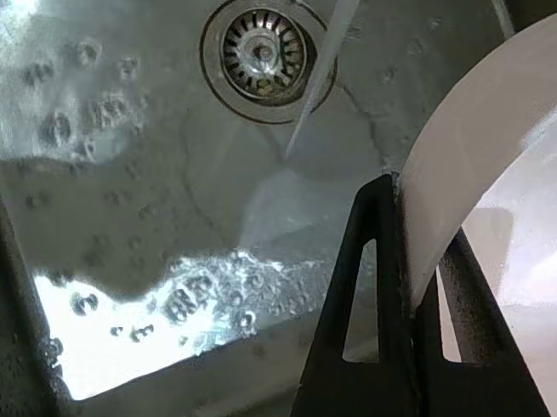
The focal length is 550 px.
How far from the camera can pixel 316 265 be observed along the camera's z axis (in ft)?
1.542

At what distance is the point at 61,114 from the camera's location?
464mm

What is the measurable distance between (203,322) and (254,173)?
13.0cm

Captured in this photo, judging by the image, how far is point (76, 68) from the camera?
0.471 m

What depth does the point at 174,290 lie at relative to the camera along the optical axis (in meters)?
0.454

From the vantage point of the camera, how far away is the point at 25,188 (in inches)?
17.82

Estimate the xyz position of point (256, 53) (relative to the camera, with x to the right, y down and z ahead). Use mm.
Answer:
(-18, -136, 492)

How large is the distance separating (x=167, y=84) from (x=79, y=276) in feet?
0.564

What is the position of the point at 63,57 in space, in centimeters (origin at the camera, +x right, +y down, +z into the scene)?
(-17.2, -12.2, 47.0)

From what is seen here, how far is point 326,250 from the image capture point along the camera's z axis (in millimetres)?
473

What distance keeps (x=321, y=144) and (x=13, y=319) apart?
27.5 centimetres

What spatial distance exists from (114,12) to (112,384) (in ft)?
0.994

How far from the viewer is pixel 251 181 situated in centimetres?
47.4

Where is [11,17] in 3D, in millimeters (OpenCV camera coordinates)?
(-210, -152, 468)

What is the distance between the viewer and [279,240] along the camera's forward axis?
0.469 m

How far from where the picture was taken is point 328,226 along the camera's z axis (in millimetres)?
476

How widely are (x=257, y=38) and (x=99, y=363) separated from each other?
30.0cm

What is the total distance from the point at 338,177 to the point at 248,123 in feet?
0.296
